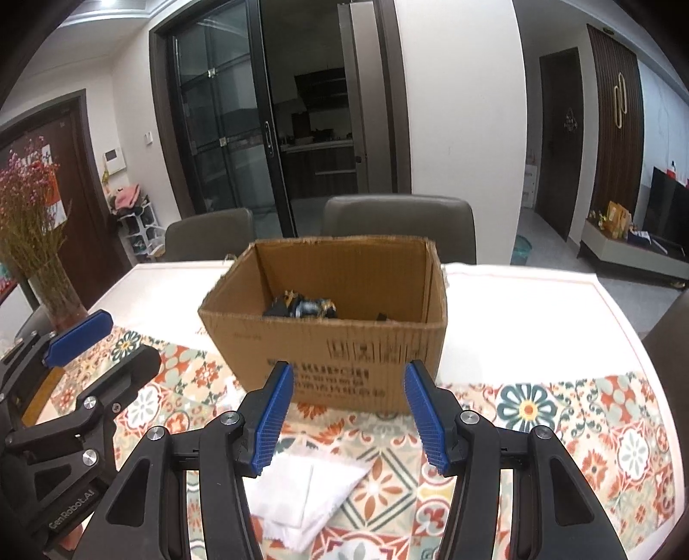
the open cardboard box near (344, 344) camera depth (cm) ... 21.0
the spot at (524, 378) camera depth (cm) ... 28.7
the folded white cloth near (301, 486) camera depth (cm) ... 22.0
